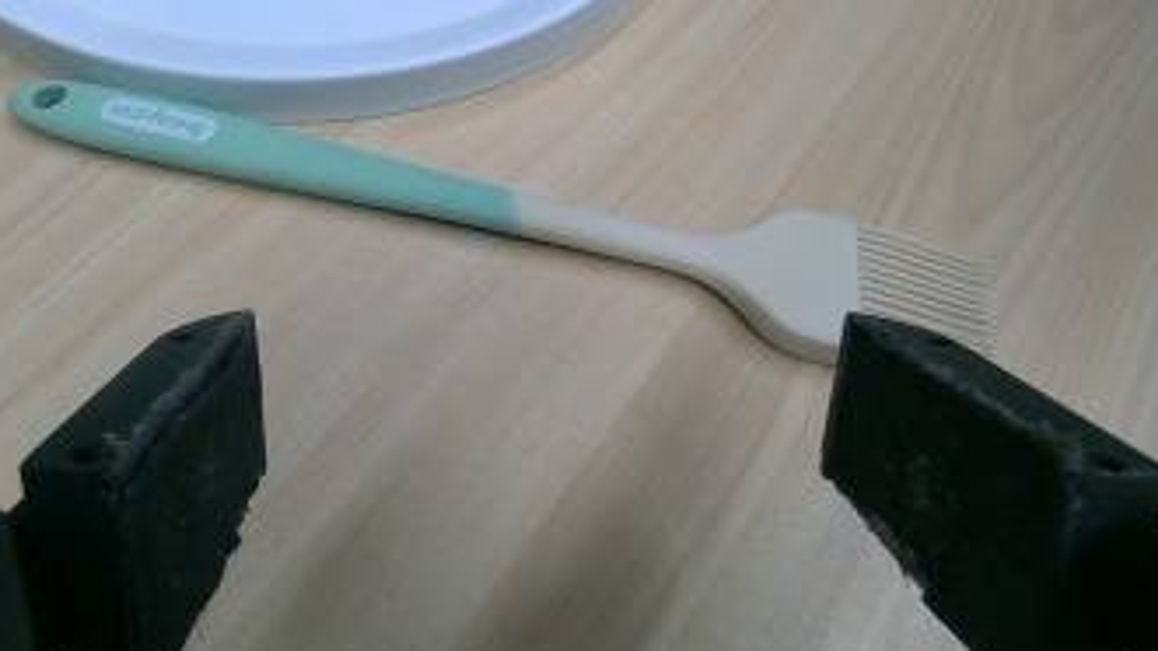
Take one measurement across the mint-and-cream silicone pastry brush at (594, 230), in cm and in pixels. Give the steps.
Actual span ≈ 20.2 cm
Opposite edges: (21, 88), (988, 329)
Span in the image = √((988 - 21)² + (329 - 88)²) = 997 px
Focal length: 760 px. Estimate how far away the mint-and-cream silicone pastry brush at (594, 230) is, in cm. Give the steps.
Depth = focal length · actual span / span in the image = 760 · 20.2 / 997 = 15.4 cm
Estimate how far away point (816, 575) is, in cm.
12.7
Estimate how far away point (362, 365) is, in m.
0.139
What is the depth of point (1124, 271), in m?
0.164
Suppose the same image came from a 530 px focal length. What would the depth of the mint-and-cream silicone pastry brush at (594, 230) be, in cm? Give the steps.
Depth = focal length · actual span / span in the image = 530 · 20.2 / 997 = 10.7 cm
